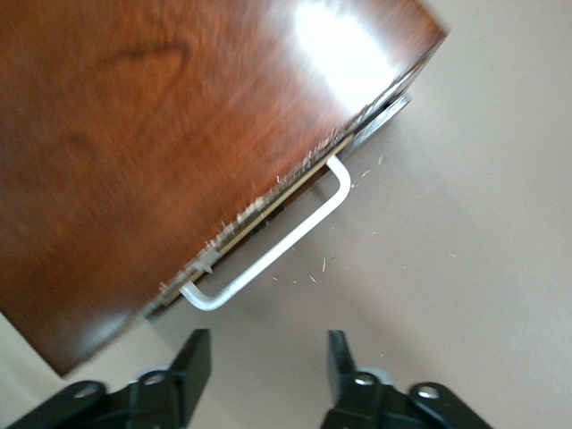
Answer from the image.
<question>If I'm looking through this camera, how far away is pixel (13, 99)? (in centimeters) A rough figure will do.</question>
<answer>23 centimeters</answer>
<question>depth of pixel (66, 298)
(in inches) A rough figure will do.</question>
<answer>10 inches</answer>
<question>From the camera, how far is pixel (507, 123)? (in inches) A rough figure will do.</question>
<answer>15 inches</answer>
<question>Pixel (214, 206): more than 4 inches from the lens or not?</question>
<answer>Yes</answer>
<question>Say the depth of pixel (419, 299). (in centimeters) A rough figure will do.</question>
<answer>41 centimeters</answer>
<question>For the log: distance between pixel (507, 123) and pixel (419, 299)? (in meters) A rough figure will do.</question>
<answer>0.22 meters</answer>
